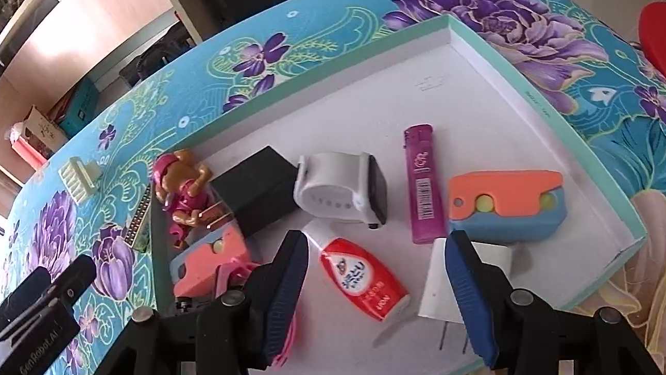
Suppose the image is rotated so its right edge becomes the top edge. Would the purple lighter be above or below the black charger?
above
If the camera were centred on the orange-and-blue toy and should pan to centre the red-and-white bottle at pixel column 365, row 279, which pan direction would be an error, right or left?
right
Compared with the orange-and-blue toy, which side edge of the frame is the white watch farther from, left or right?
right
Does the right side of the frame lie nearer to the pink toy dog than the left side does?
no
With image rows numbered from the top starting at zero, is the row number of the pink toy dog smaller than that of the red-and-white bottle at pixel column 365, row 279?
yes
